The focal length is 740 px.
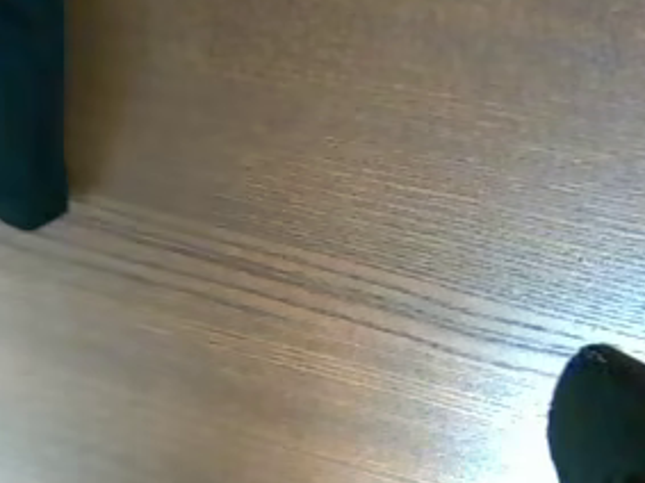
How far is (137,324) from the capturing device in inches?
13.81

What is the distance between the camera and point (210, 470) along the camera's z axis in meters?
0.376

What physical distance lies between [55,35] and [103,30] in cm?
2.3

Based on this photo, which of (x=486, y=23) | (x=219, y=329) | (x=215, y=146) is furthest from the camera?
(x=219, y=329)

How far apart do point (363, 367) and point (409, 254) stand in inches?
2.31

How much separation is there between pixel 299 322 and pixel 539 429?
11.1 centimetres

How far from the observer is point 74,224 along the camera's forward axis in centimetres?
33.6

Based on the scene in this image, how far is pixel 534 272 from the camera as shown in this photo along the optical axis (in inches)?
12.38

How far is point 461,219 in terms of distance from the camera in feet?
1.019

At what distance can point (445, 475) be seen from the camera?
0.356 meters

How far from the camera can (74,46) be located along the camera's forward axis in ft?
0.999

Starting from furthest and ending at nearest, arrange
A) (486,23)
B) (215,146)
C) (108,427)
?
(108,427)
(215,146)
(486,23)

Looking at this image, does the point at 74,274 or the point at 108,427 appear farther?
the point at 108,427

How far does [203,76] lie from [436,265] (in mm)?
124

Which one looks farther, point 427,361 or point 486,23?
point 427,361

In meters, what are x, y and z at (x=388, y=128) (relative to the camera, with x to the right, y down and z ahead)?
(0.025, -0.045, 0.301)

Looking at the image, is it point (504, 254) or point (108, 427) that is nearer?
point (504, 254)

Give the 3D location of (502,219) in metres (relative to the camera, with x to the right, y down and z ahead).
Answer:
(0.070, -0.009, 0.308)

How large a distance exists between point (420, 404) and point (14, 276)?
202 mm

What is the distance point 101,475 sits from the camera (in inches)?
15.28

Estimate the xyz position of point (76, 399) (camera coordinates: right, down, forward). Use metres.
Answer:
(-0.127, 0.082, 0.372)

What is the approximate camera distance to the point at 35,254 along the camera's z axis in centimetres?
34.5
